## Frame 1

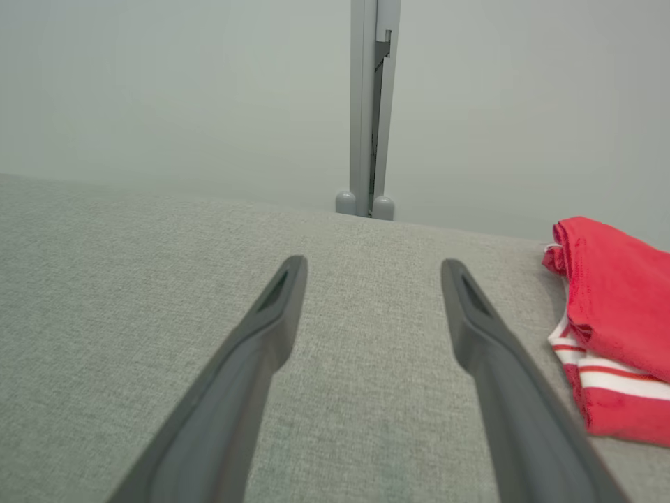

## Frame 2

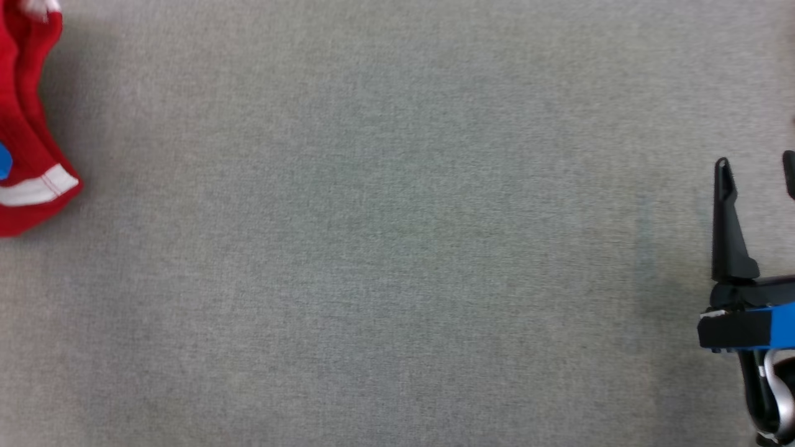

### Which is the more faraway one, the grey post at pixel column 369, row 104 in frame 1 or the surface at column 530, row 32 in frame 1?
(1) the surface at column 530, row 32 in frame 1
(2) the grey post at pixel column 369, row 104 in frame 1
(2) the grey post at pixel column 369, row 104 in frame 1

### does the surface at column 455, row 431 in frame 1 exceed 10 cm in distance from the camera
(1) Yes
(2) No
(1) Yes

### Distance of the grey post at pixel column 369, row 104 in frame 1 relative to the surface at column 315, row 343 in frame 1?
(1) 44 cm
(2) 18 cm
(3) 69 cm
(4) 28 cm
(1) 44 cm

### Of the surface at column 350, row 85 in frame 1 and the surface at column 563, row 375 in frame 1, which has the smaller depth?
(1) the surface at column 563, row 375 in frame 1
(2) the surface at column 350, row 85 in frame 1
(1) the surface at column 563, row 375 in frame 1

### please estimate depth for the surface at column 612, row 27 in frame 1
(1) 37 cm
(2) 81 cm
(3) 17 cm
(1) 37 cm

